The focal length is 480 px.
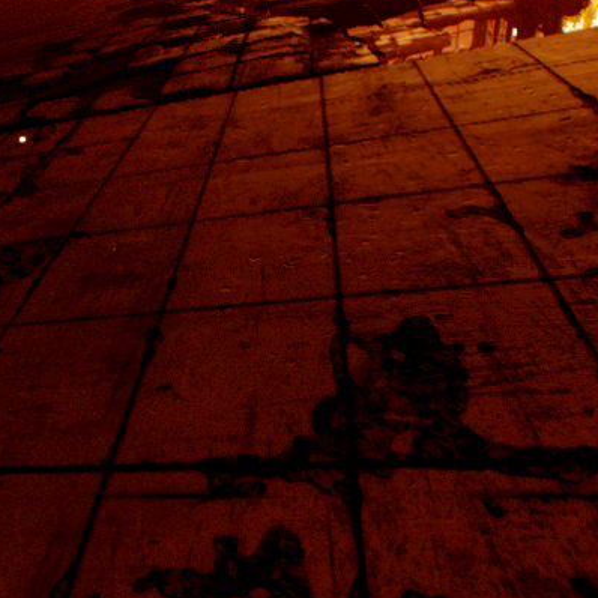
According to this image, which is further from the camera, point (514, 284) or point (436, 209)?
point (436, 209)

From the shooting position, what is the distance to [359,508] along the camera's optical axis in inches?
37.3

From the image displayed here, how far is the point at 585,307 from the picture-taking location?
1.31 m

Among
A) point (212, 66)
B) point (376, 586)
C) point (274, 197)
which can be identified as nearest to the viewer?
point (376, 586)

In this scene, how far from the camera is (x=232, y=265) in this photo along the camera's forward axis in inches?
64.9

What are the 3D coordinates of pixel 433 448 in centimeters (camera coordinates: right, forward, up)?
(27, 104, -31)

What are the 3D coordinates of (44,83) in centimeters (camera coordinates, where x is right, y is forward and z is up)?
(-239, 428, 201)

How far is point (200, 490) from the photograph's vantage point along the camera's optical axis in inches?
39.5

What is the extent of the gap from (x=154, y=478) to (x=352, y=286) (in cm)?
79

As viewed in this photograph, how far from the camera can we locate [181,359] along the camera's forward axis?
1.32m

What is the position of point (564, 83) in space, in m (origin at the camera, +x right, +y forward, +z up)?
(1.21, 2.47, 1.00)

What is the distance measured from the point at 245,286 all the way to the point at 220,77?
8.37 ft

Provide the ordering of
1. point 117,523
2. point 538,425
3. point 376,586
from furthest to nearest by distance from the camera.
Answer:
1. point 538,425
2. point 117,523
3. point 376,586

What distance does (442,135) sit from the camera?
7.26ft

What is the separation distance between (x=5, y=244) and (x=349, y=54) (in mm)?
2597

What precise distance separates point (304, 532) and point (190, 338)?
2.16 feet

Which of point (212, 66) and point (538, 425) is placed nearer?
point (538, 425)

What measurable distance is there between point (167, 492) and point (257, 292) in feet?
2.26

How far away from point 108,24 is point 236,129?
18.0 feet

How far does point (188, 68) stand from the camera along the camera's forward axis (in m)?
3.83

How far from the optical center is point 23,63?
5.53 metres

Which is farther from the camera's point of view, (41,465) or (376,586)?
(41,465)

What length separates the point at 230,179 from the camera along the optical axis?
2.18 meters
